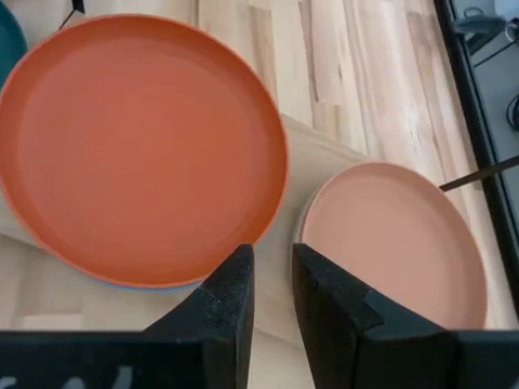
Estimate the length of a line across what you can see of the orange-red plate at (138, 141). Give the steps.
Actual size ~ 19.7 cm
Opposite edges: (28, 231), (250, 67)
Size in pixels = sqrt((250 - 28)**2 + (231 - 67)**2) = 276 px
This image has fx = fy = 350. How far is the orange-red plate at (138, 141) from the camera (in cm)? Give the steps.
Distance = focal length * actual size / size in pixels = 350 * 19.7 / 276 = 25.0 cm
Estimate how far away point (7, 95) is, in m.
0.217
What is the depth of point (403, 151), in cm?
44.1
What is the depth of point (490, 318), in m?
0.406
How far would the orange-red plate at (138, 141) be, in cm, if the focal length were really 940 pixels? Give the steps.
Distance = focal length * actual size / size in pixels = 940 * 19.7 / 276 = 67.1 cm
